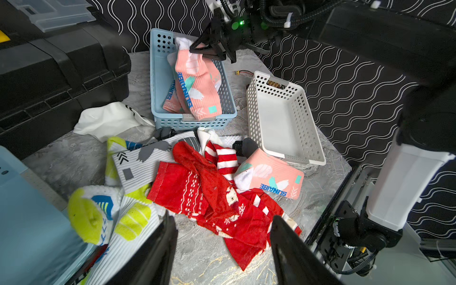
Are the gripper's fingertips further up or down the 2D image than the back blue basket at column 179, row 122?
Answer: down
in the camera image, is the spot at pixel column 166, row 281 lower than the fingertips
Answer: yes
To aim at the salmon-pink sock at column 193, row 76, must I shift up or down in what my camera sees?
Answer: up
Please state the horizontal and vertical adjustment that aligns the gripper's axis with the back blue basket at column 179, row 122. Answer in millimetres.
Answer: left: 111; down: 64
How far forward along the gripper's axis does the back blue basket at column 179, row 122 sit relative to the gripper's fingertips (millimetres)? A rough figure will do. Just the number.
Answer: 303
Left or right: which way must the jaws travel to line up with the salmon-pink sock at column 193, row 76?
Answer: left
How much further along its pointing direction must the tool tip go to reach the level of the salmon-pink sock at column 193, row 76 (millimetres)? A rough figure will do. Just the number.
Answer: 373
